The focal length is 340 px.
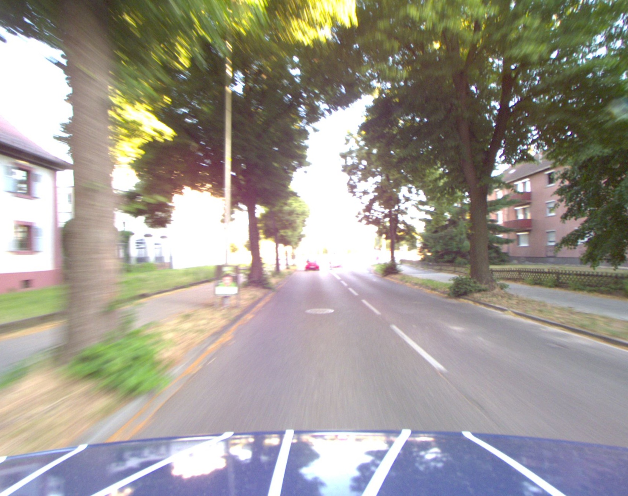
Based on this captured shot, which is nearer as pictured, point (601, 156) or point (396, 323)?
point (396, 323)

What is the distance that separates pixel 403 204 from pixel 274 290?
47.9ft

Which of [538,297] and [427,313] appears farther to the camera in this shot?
[538,297]

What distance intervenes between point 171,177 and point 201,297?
5.31 m

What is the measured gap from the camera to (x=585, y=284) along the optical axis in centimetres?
1286

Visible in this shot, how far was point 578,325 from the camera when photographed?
7.98m

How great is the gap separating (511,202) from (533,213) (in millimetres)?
3341

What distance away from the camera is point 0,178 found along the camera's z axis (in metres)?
15.7

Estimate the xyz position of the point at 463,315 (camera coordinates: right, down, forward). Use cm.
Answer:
(400, 186, 965)

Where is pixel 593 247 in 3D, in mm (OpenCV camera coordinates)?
(11465, 1, 15197)

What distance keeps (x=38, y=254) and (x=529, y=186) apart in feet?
150

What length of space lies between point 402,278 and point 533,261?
22332 mm

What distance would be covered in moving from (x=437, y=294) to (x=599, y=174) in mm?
9050

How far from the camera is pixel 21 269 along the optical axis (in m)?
16.8

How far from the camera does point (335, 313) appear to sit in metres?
9.96

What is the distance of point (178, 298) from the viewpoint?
12.9m

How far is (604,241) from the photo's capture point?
49.3 ft

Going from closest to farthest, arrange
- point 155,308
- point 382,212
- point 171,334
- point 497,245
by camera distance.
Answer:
point 171,334
point 155,308
point 382,212
point 497,245

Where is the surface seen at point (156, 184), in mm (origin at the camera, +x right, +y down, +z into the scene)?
(-5949, -2342, 12586)

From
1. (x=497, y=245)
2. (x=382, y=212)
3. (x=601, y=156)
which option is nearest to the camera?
(x=601, y=156)

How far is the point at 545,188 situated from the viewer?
114 ft

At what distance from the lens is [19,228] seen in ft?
61.8

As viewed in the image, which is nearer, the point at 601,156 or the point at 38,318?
the point at 38,318
